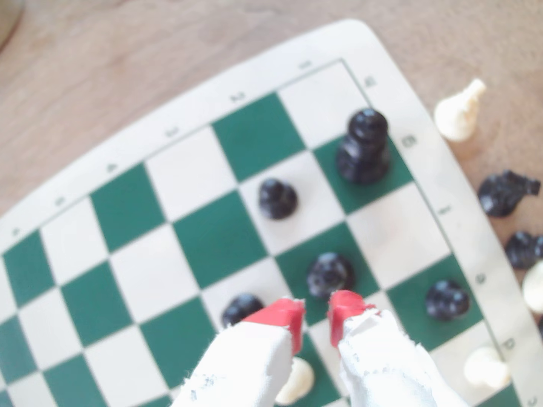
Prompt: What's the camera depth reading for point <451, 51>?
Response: About 22.3cm.

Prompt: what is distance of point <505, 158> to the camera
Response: About 20.6cm.

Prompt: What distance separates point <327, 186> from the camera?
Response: About 21.6cm.

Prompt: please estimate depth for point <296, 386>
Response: About 18.6cm.

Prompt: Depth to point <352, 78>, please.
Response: About 22.6cm.

